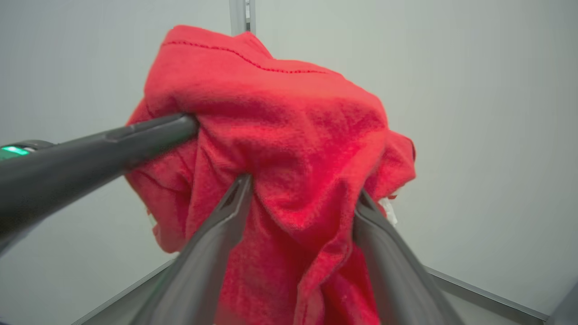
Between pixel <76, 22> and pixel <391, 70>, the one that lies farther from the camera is pixel <391, 70>.
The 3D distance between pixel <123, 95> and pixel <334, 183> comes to 0.554 m.
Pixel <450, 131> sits 0.497 m from the camera.
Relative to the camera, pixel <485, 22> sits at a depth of 0.403 m.
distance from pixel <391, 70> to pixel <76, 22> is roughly 0.649 m
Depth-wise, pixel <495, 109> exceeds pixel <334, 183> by 0.342 m.
